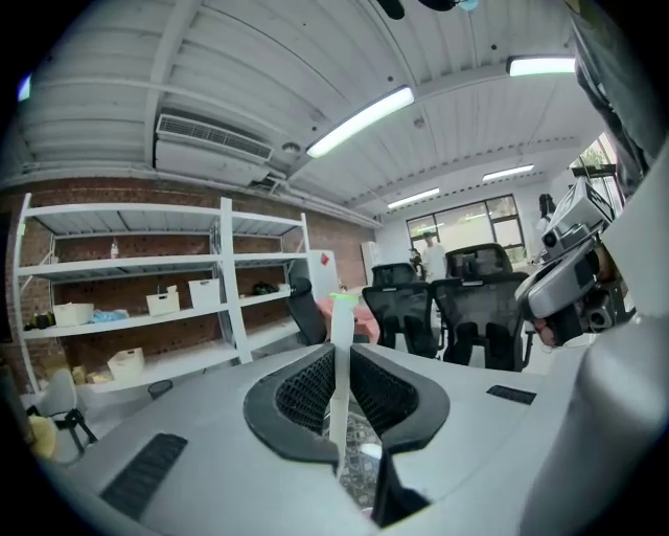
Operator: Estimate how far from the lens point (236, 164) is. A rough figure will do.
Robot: 1.5 metres
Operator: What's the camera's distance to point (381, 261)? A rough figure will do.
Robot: 5.0 metres
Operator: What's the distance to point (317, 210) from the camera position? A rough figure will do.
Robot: 3.2 metres
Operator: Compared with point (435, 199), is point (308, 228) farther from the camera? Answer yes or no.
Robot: No
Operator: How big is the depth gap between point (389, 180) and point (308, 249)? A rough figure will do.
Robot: 1.0 metres
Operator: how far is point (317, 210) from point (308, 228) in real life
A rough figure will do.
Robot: 0.5 metres
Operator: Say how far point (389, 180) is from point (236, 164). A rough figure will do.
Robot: 2.8 metres
